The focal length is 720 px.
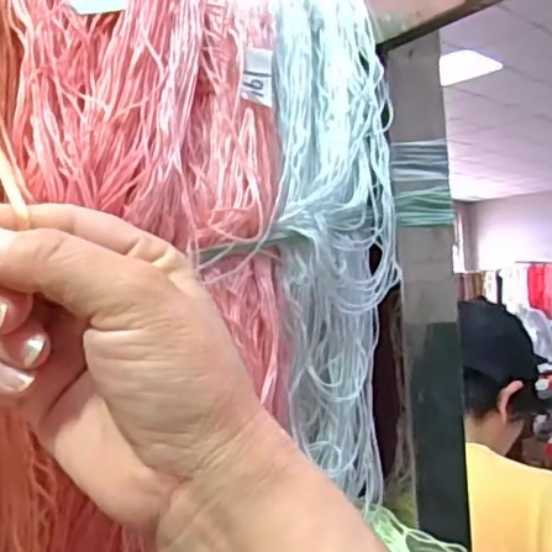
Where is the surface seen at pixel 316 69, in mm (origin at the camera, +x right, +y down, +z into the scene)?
(21, -109, 379)

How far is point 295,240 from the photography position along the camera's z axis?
352 mm

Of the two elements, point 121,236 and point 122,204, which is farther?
point 122,204

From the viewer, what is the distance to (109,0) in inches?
11.66

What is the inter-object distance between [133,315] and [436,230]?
26.8 centimetres

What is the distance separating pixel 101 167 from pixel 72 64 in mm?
44

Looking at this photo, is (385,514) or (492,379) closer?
(385,514)

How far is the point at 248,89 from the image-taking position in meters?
0.334

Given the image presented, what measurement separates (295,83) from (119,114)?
10.8cm

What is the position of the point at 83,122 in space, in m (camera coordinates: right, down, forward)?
(-0.075, -0.059, 0.278)

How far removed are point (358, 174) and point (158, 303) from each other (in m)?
0.201

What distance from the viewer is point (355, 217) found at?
1.211 feet

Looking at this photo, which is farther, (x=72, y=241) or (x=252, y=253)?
(x=252, y=253)

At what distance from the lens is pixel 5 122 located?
11.00 inches

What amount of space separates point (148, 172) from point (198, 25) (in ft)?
0.258

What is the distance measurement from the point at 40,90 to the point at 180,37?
0.072 meters

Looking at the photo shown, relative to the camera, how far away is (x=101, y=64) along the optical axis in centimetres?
29.1

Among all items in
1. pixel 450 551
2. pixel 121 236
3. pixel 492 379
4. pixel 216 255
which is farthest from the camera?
pixel 492 379

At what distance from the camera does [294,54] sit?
0.363m

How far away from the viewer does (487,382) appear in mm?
939

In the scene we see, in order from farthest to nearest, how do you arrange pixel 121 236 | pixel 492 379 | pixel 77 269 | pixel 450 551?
pixel 492 379 → pixel 450 551 → pixel 121 236 → pixel 77 269

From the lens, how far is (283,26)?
0.364m

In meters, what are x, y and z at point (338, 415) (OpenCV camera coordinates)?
(0.032, 0.070, 0.362)
